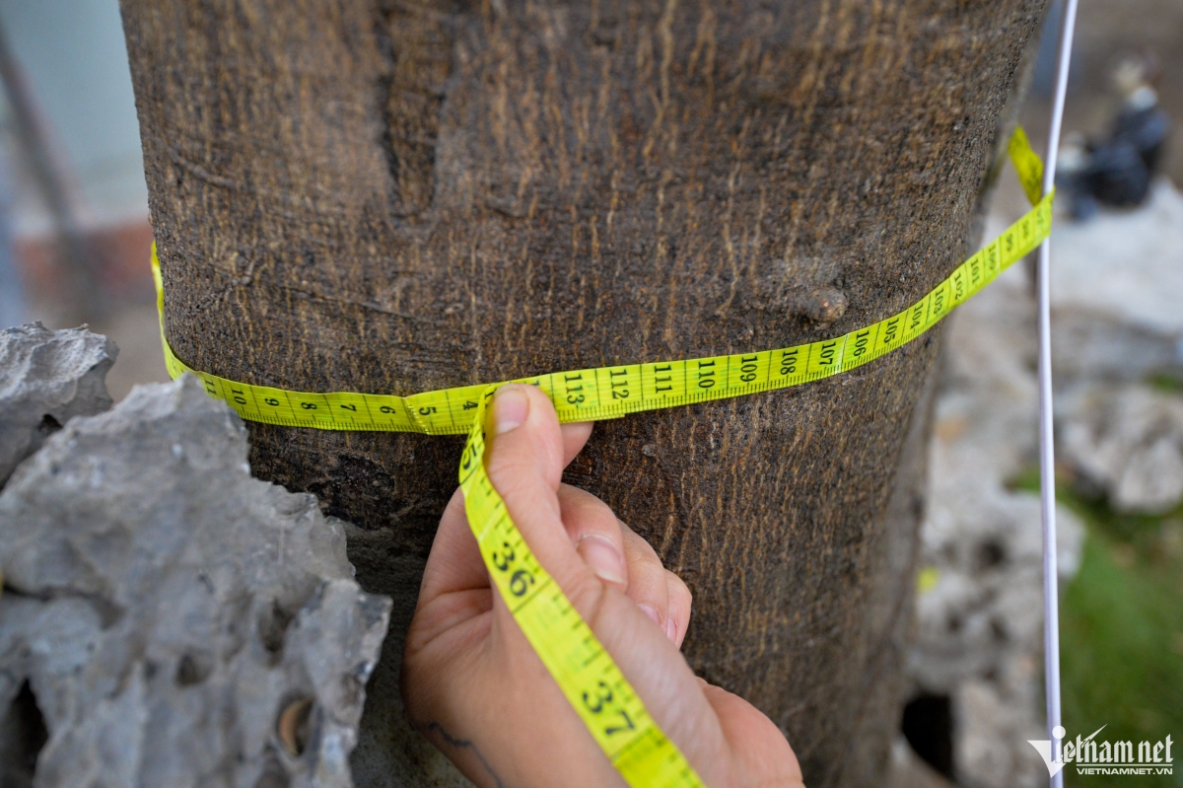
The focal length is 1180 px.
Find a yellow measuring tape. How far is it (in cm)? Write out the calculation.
Pixel: (591, 406)
Endpoints: (471, 527), (1046, 236)
Span in the image = √((1046 - 471)² + (527 - 236)²) = 644 px
Actual span ≈ 15.2 cm
Distance from the camera = focal length × actual span / span in the image = 1180 × 15.2 / 644 = 27.9 cm
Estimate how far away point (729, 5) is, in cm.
23.6
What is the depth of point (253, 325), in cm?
28.2
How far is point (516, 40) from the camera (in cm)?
23.8
